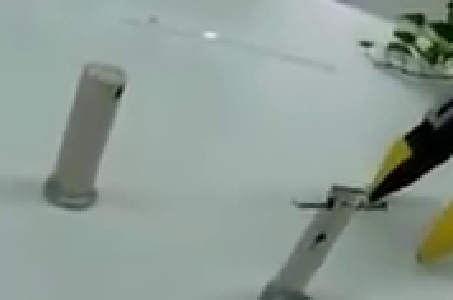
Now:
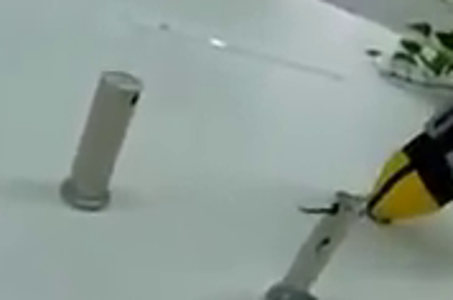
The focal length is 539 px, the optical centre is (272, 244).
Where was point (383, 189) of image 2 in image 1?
[384, 182]
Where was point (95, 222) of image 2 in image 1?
[80, 222]
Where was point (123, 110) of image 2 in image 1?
[107, 104]
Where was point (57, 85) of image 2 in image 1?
[42, 80]
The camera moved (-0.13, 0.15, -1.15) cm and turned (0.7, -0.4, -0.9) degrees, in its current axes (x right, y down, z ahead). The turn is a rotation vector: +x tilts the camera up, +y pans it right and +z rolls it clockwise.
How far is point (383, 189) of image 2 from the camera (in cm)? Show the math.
In image 1: (384, 182)
Lens distortion: small
With the camera's turn undone = (384, 182) rotated by (-0.7, 0.4, 0.9) degrees = (389, 190)
Shift in x = 389 - 383 = 6 px, too small to triangulate
Depth ≈ 37.3 cm
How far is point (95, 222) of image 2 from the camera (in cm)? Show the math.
In image 1: (80, 222)
Lens distortion: too large to triangulate
Depth ≈ 24.5 cm
